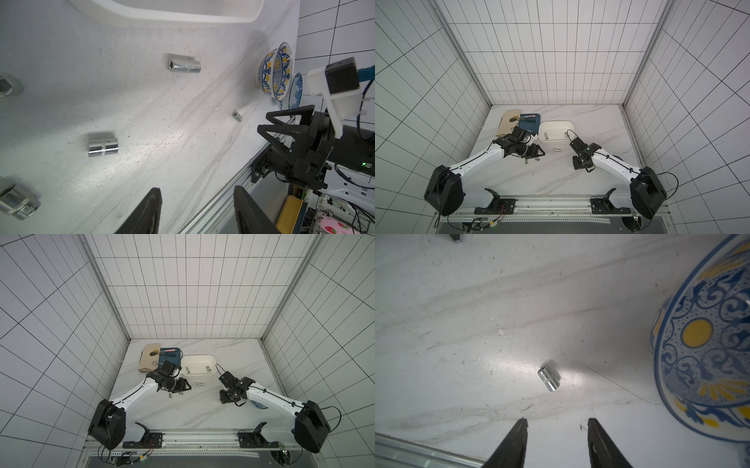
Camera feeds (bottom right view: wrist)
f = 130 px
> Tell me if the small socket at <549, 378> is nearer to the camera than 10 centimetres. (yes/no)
no
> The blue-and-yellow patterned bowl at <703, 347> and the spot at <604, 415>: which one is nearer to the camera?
the blue-and-yellow patterned bowl at <703, 347>
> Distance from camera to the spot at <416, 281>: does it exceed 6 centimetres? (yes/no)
yes
